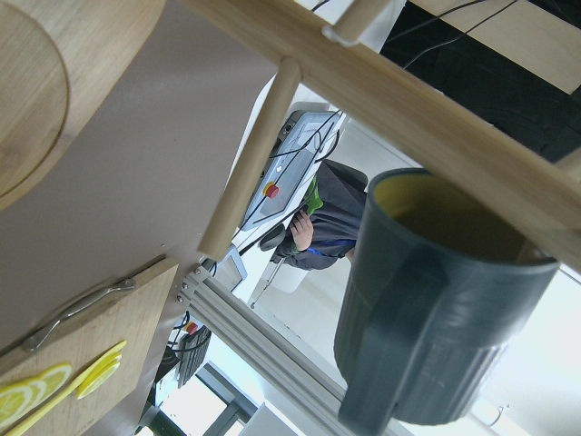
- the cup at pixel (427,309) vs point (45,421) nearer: cup at pixel (427,309)
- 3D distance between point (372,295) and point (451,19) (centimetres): 86
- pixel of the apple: Not in this picture.
